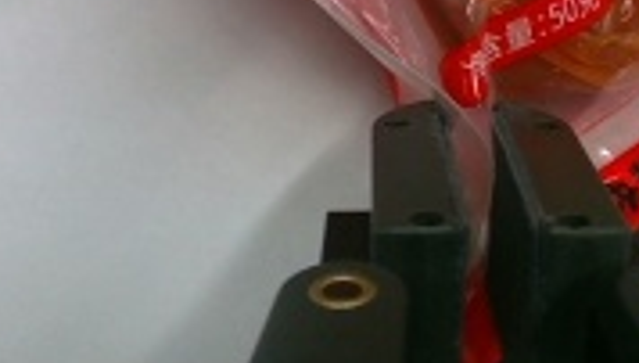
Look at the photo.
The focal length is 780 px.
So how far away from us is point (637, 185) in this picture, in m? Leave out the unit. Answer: 0.093
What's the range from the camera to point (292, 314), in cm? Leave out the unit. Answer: 6.5
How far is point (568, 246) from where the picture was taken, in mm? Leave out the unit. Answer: 68
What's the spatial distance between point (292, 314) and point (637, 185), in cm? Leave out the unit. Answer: 5.2
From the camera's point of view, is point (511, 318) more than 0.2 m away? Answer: Nope
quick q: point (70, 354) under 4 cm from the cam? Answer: Nope
